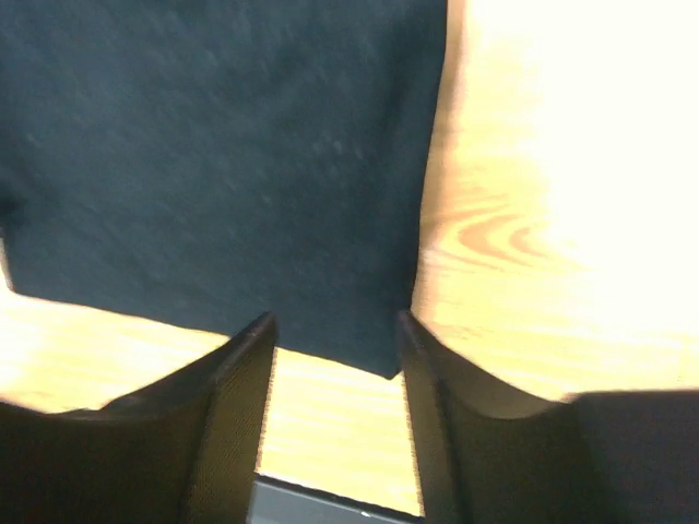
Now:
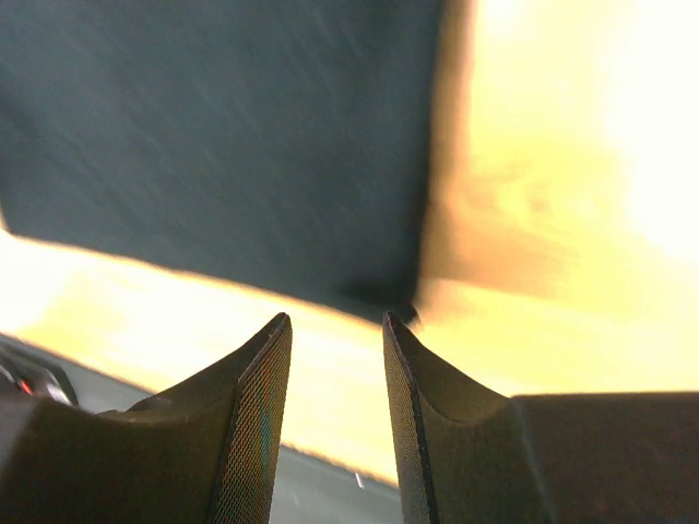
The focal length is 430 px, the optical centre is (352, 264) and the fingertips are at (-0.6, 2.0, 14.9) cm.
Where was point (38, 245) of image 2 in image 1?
[45, 304]
